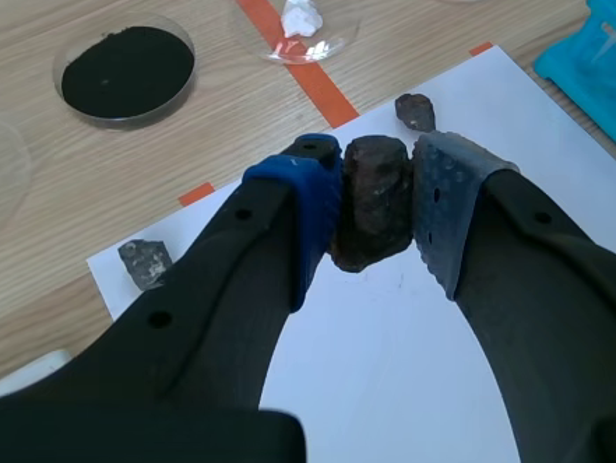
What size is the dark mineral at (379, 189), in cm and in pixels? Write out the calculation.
Real size ≈ 3.3 cm
Edge pixels: (366, 267), (388, 137)
Apparent size = sqrt((388 - 366)^2 + (267 - 137)^2) = 132 px
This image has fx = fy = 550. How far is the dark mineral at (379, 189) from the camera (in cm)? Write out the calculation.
Distance from the camera = focal length * real size / apparent size = 550 * 3.3 / 132 = 13.8 cm
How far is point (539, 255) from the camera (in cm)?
9.1
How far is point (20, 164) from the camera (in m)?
0.312
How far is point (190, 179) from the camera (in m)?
0.313
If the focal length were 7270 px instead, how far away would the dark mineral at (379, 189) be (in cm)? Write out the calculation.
Distance from the camera = focal length * real size / apparent size = 7270 * 3.3 / 132 = 181.8 cm
